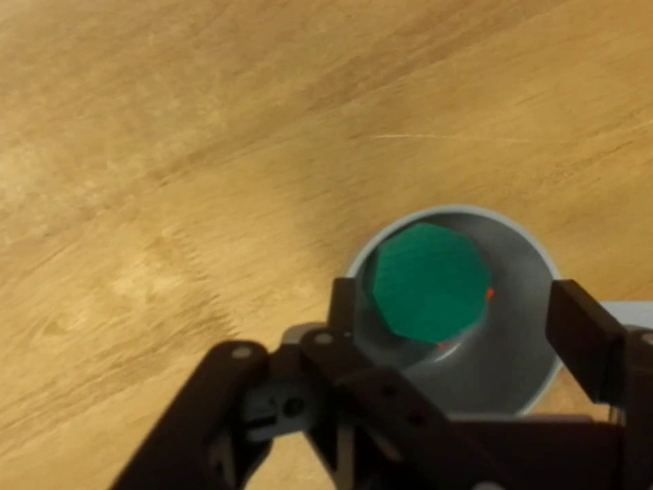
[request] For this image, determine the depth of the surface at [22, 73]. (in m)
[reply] It's roughly 0.211 m from the lens.
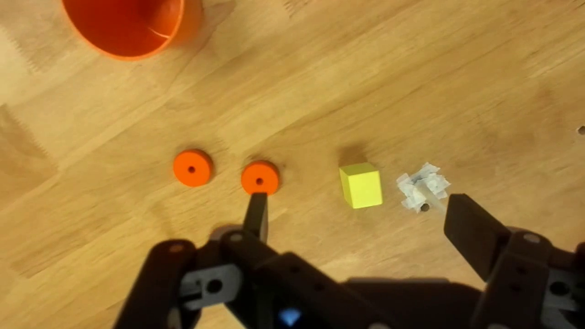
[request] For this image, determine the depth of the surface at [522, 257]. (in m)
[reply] It's roughly 0.098 m from the lens.
